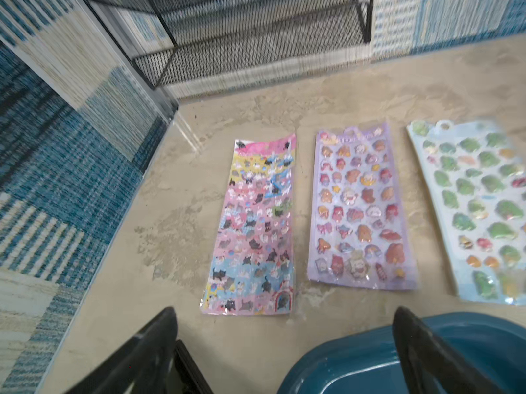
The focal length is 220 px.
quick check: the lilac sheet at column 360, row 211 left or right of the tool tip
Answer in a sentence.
Aligning the TCP with the lilac sheet at column 360, row 211 requires a shift to the right.

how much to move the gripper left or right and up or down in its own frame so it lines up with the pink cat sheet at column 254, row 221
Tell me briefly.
It's 1.5in to the left and 2.3in down.

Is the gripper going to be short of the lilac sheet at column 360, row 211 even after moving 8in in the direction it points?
No

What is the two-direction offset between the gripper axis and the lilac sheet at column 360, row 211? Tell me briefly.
Go 3.2in to the right and 1.5in down.

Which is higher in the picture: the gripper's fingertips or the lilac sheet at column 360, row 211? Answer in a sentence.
In the picture, the lilac sheet at column 360, row 211 appears higher than the gripper's fingertips.

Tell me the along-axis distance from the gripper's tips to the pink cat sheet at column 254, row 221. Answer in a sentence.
The forward distance from the fingertips along the tool axis to the pink cat sheet at column 254, row 221 is 6.1in.

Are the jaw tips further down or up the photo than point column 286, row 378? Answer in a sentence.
In the photo, the jaw tips appear further up.

